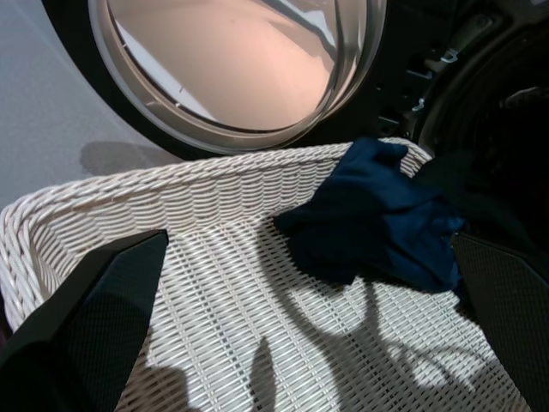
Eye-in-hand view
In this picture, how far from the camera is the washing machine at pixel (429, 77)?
361 millimeters from the camera.
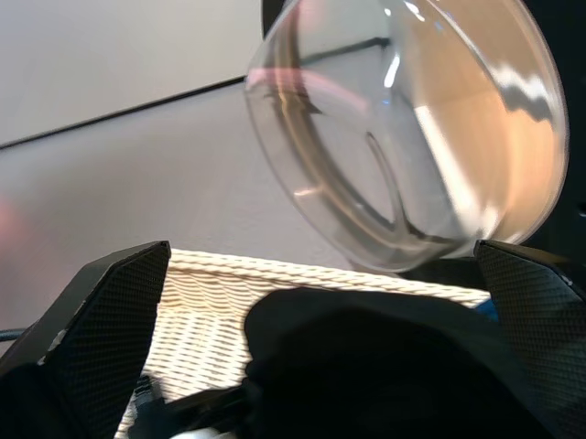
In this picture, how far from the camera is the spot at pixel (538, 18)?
168 millimeters from the camera.
